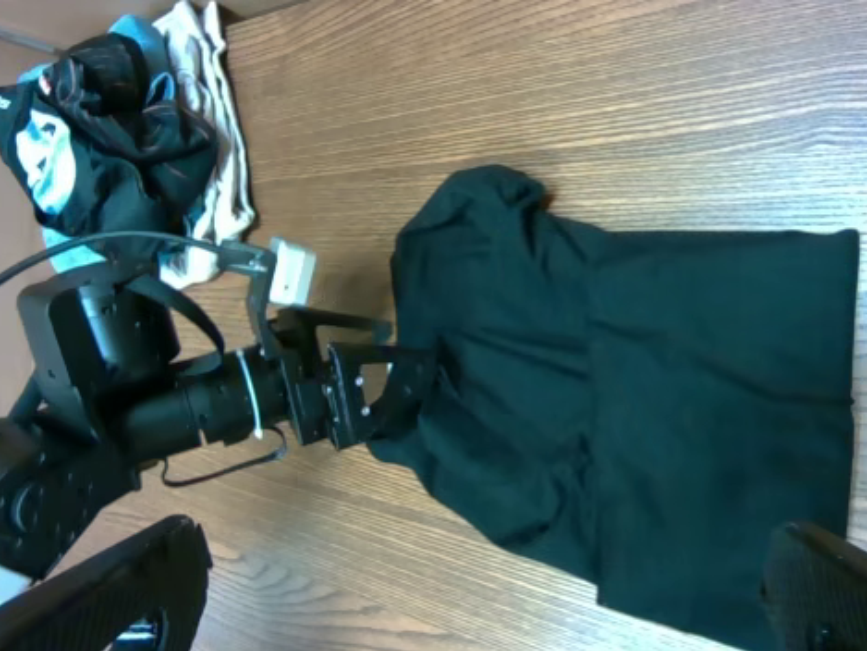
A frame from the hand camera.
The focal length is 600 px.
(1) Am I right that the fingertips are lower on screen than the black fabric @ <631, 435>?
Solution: Yes.
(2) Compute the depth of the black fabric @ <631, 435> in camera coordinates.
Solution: 38.9 cm.
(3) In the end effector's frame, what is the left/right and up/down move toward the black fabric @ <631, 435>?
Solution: 9.3 cm to the right and 15.2 cm down.
